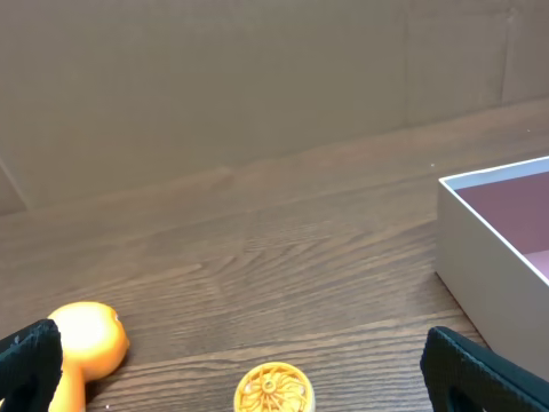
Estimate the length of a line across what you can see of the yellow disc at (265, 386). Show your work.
Physical size ≈ 4.8 cm
Edge pixels: (237, 386), (311, 386)
Size in pixels = 311 - 237 = 74 px
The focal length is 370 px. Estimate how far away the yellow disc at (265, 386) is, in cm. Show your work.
Distance from the camera = focal length * physical size / size in pixels = 370 * 4.8 / 74 = 24.0 cm
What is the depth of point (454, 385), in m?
0.08
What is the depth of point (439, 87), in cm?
56.0
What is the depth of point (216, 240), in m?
0.43
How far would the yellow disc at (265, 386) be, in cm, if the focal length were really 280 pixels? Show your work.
Distance from the camera = focal length * physical size / size in pixels = 280 * 4.8 / 74 = 18.2 cm
